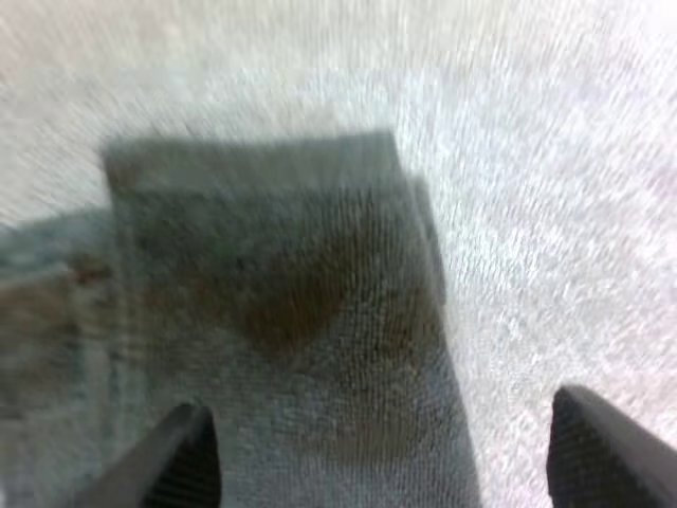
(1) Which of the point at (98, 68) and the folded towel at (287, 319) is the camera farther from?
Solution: point at (98, 68)
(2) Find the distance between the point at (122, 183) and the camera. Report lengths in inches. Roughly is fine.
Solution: 8
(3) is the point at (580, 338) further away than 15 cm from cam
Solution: Yes.
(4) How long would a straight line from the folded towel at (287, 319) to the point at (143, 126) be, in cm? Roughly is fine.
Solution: 10
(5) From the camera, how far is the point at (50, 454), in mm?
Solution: 220
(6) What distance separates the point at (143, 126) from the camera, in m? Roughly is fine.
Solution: 0.23
